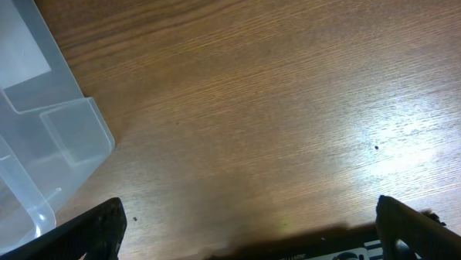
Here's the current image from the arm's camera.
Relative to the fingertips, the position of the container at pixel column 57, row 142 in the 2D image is higher.
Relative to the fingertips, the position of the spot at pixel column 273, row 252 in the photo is lower.
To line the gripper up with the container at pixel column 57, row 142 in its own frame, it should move 23.4 centimeters to the left and 8.3 centimeters down.
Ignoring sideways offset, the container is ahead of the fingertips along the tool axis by 19.5 centimeters.
